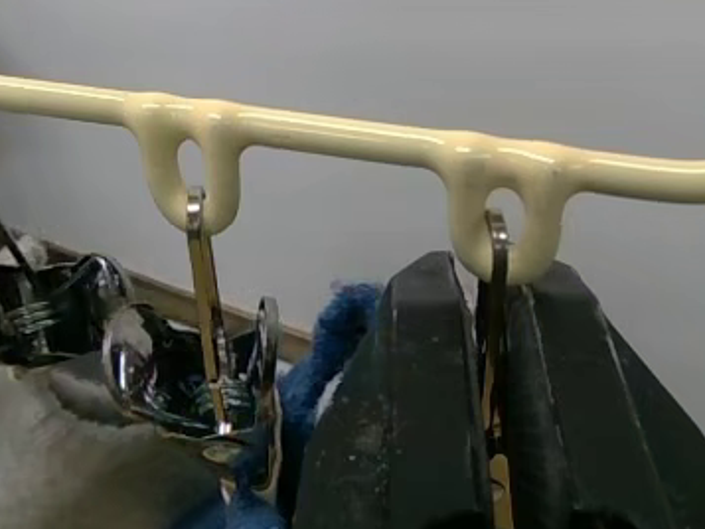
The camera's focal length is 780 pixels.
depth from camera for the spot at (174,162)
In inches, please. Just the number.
3.9
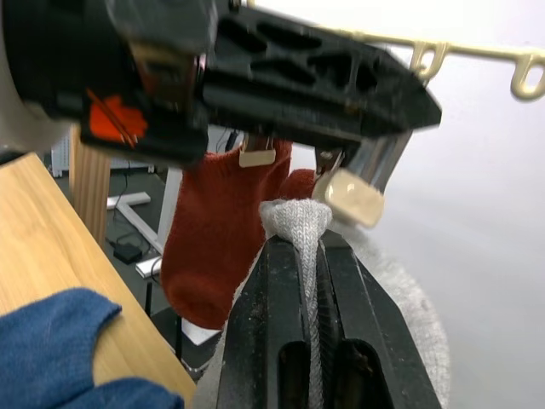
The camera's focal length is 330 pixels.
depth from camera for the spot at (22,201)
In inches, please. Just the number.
15.8
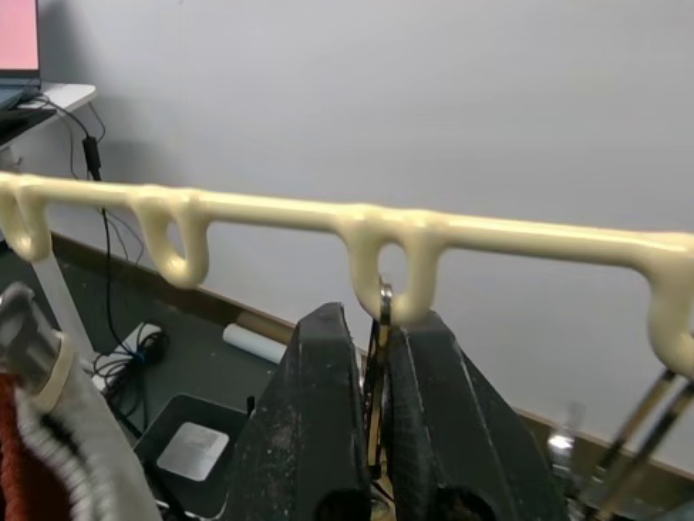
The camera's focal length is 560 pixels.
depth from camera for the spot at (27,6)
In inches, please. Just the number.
39.2
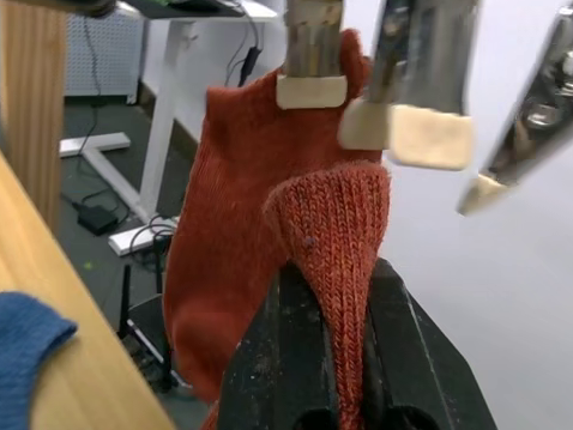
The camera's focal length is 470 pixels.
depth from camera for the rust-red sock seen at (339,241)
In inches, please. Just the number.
2.9
